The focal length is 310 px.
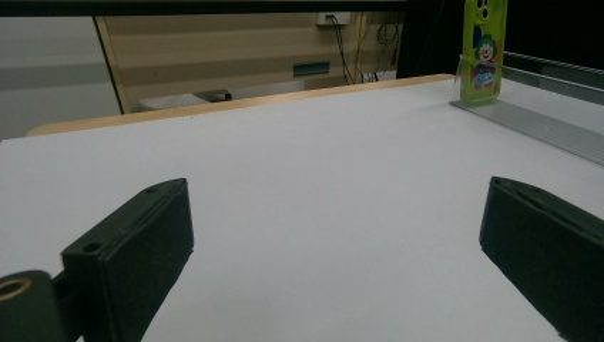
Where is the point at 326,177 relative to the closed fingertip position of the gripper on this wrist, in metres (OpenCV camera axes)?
(0.013, 0.000, 0.177)

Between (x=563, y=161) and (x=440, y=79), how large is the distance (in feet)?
1.207

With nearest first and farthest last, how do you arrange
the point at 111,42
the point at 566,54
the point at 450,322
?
the point at 450,322 → the point at 566,54 → the point at 111,42

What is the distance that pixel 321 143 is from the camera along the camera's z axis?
35.0cm

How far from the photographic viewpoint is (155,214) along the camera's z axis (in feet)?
0.239

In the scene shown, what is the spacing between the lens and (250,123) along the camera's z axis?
39.5 centimetres

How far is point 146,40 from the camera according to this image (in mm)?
1228

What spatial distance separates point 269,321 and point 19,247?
0.178 m

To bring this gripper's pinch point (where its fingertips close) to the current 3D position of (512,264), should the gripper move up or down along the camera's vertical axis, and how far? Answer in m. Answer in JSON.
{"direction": "down", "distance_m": 0.019}

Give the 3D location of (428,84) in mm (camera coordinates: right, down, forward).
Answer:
(234, -158, 568)

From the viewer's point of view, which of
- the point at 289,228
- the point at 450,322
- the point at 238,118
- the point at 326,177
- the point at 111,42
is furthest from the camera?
the point at 111,42

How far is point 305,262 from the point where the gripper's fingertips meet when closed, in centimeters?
10.3

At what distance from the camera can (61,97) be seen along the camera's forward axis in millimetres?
1182

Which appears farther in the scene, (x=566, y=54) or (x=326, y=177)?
(x=566, y=54)

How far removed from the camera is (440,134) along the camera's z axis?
379mm

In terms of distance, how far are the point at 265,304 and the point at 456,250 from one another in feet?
0.444

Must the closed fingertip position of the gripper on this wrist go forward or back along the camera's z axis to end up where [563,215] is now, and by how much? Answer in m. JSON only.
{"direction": "back", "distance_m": 0.043}

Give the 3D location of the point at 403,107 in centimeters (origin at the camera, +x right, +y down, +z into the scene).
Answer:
(15.3, -9.4, 46.0)

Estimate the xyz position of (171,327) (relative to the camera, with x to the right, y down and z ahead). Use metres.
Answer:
(-0.068, 0.082, 0.160)

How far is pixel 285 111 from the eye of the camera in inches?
16.96

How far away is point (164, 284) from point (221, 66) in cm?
146.6

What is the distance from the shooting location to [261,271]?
193 millimetres

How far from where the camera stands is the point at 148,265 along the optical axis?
0.069 meters

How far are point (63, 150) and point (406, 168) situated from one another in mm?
353

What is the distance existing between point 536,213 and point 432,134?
1.068 ft

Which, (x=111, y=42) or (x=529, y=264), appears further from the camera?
(x=111, y=42)

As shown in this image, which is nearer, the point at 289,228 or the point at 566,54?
the point at 289,228
